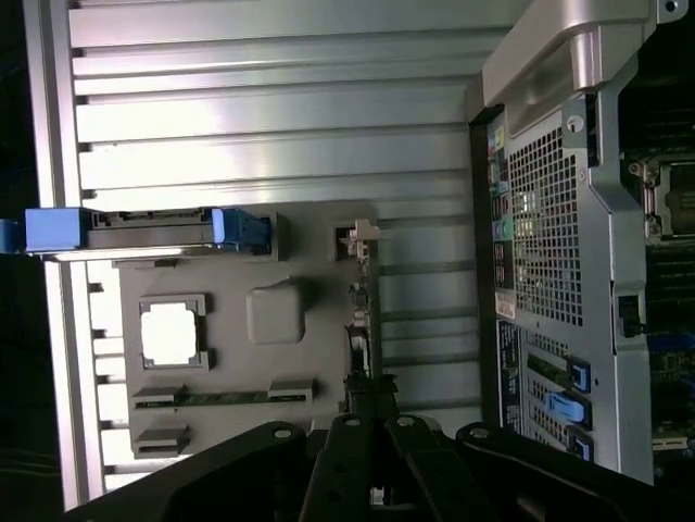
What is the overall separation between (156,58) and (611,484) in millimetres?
414

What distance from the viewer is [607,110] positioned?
21.3cm

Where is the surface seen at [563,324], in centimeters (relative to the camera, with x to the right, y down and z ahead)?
(12.6, 3.4, 24.7)

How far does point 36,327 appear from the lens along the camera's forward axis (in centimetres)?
119.7

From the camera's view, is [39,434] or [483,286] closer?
[483,286]

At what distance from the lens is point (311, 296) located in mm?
362

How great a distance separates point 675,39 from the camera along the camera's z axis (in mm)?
255

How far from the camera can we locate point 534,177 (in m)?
0.272

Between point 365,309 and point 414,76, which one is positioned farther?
point 414,76

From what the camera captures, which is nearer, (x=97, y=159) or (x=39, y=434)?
(x=97, y=159)

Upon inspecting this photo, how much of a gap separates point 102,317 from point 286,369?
0.165m

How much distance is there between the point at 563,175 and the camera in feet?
0.792

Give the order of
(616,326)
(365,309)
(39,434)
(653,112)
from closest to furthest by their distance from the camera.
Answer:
1. (616,326)
2. (365,309)
3. (653,112)
4. (39,434)

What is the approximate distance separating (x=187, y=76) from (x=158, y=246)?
0.218 meters

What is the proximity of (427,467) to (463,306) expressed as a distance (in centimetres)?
29.4

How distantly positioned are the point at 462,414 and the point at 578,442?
0.475 feet

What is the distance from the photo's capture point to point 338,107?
362 millimetres

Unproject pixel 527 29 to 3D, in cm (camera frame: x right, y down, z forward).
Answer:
(10.1, -13.2, 23.7)

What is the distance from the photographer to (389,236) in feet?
1.200

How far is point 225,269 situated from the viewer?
1.179 ft

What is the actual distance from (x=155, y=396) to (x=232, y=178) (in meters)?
0.187

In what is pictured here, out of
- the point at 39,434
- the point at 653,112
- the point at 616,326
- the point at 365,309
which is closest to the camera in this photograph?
the point at 616,326

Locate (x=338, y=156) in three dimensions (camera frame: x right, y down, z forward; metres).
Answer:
(-0.007, -0.094, 0.364)
